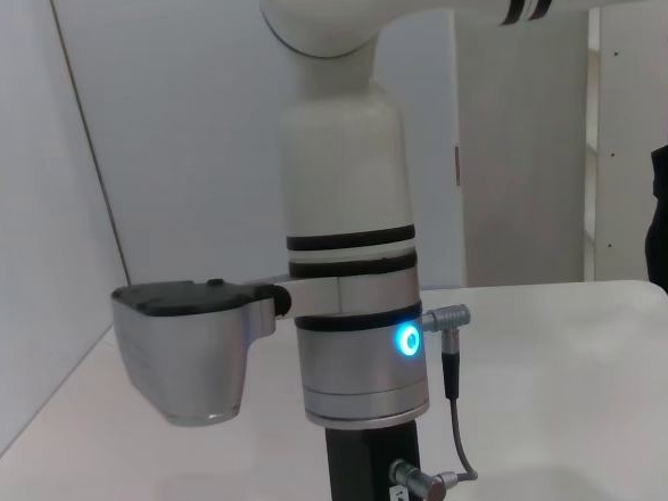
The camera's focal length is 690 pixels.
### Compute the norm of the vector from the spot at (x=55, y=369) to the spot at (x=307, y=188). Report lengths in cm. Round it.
49 centimetres

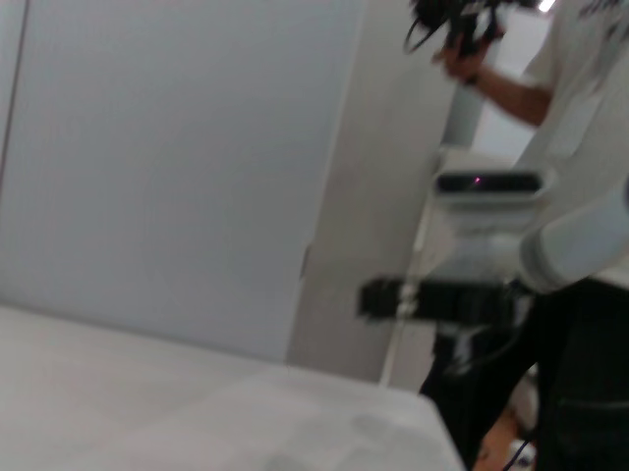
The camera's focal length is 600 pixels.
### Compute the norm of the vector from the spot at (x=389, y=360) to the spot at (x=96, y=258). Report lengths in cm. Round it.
122 centimetres

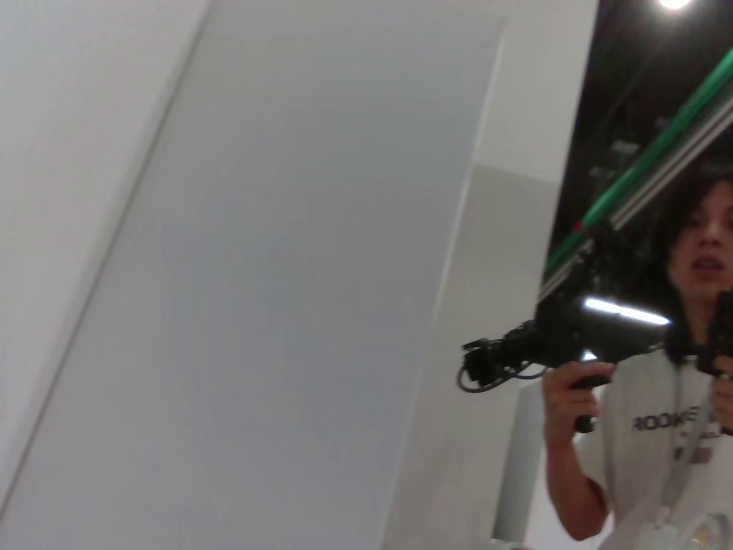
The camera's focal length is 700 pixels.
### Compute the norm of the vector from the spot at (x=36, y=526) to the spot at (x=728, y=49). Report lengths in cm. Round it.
417 centimetres

